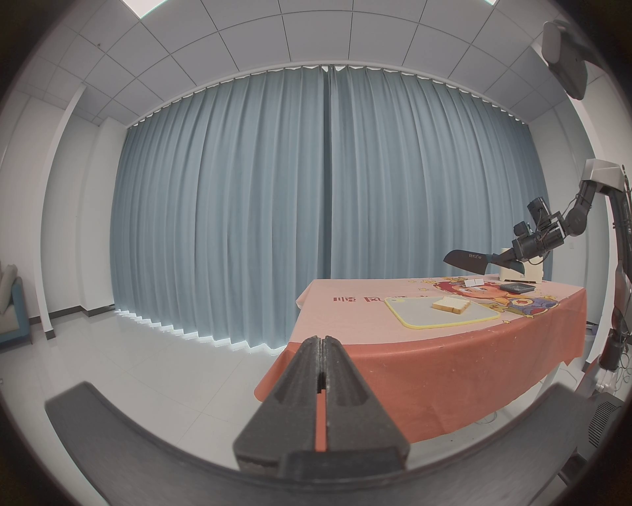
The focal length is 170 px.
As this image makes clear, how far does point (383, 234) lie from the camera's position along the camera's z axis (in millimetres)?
1264

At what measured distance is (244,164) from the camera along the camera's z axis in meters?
1.317

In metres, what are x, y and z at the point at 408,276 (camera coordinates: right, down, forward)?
(0.734, 0.195, 1.250)

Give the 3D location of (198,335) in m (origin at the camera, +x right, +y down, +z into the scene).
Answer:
(-1.157, 0.835, 1.394)

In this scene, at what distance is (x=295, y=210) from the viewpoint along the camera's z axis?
1.270m

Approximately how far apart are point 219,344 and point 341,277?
1299mm

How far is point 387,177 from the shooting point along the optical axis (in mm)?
1259

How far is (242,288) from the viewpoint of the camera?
1368 millimetres

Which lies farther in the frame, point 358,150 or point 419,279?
point 358,150

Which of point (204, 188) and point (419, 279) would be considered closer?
point (419, 279)

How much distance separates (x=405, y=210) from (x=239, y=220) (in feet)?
4.459

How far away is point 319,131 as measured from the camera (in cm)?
125.9

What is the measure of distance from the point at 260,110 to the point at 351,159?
991 mm

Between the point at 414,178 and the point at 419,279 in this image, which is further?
the point at 414,178

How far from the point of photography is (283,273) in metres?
1.333

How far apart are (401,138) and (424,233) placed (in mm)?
844

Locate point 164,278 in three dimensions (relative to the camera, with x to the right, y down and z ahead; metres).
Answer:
(-1.540, 0.276, 1.387)

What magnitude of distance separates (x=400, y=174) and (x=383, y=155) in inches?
8.33

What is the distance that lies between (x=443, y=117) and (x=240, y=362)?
2.932 m

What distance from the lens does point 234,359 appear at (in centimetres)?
118.7

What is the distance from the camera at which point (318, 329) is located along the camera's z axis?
30.2 centimetres
